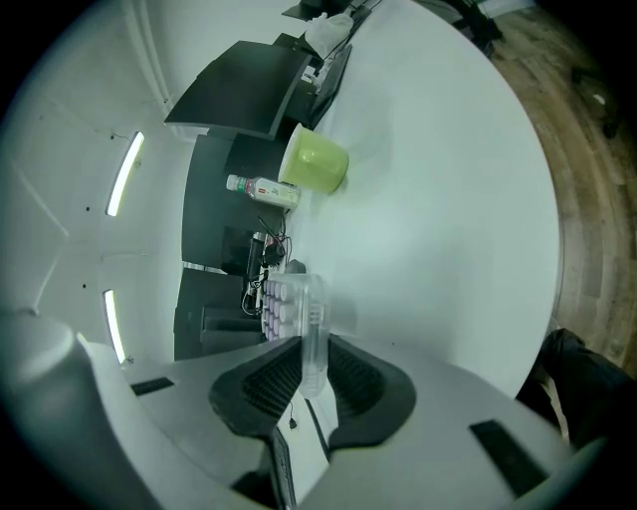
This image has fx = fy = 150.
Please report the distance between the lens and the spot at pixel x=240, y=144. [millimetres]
I'd estimate 408 millimetres.

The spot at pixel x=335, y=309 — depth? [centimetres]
I'd estimate 18.2 centimetres.

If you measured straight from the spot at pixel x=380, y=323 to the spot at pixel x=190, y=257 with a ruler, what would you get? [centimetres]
About 86.9 centimetres.

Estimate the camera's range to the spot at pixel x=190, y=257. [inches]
I'd estimate 24.6 inches.

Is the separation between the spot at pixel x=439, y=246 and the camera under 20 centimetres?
yes

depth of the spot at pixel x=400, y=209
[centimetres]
12.1 centimetres.

